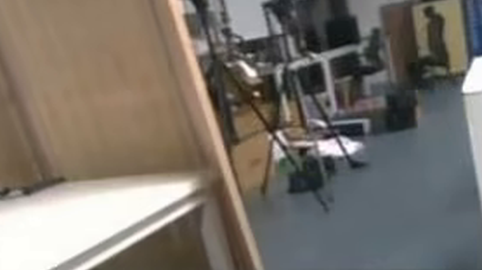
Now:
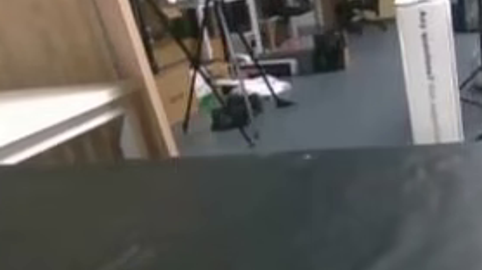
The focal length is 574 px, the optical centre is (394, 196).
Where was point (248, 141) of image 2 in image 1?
[323, 205]
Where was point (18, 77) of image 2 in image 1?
[113, 162]
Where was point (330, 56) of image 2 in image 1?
[401, 114]
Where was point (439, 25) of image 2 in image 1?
out of view
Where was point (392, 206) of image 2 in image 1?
out of view
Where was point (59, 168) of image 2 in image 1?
out of view
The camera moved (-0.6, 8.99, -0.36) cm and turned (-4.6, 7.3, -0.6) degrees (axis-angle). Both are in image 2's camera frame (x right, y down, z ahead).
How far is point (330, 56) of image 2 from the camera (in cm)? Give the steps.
In image 1: (401, 114)
Lens distortion: small
With the camera's turn undone = (401, 114) rotated by (4.6, -7.3, 0.6) degrees = (328, 65)
Parallax in y = 65 - 56 = 9 px, too small to triangulate
Estimated depth ≈ 511.6 cm
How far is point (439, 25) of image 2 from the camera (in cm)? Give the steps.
In image 1: out of view, so can't triangulate
Estimated depth ≈ 122.7 cm
